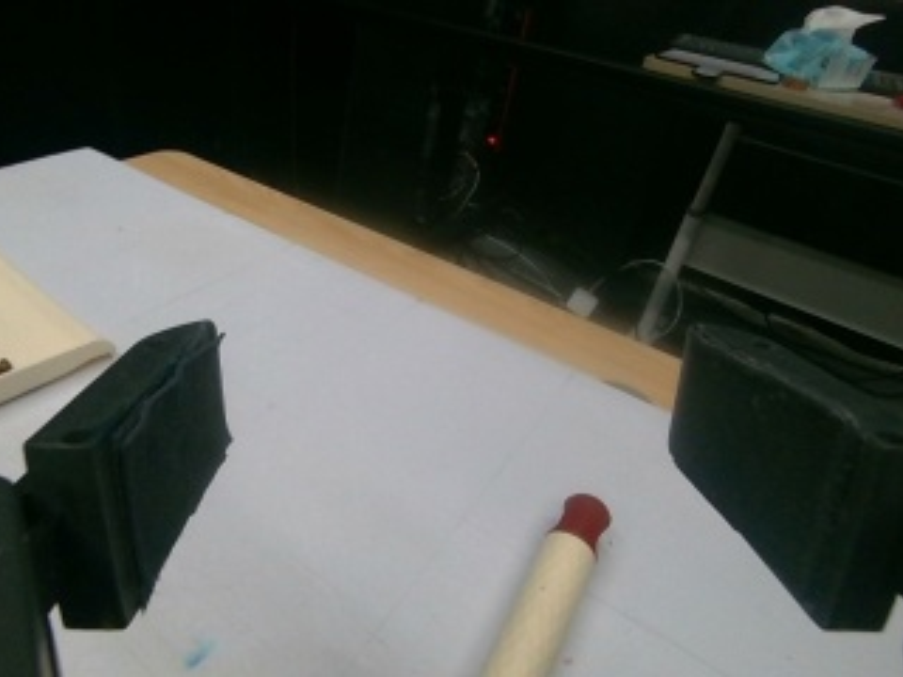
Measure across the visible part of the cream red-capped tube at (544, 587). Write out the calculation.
Real size ≈ 2.0 cm
Edges: (527, 580), (576, 602)
Apparent size = √((576 - 527)² + (602 - 580)²) = 54 px
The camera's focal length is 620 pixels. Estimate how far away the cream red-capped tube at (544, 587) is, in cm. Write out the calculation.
Distance from the camera = focal length · real size / apparent size = 620 · 2.0 / 54 = 23.0 cm
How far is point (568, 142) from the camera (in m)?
1.809
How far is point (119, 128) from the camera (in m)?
1.352
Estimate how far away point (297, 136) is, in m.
1.580
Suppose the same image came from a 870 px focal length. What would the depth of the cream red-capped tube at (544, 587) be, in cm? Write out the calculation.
Distance from the camera = focal length · real size / apparent size = 870 · 2.0 / 54 = 32.2 cm
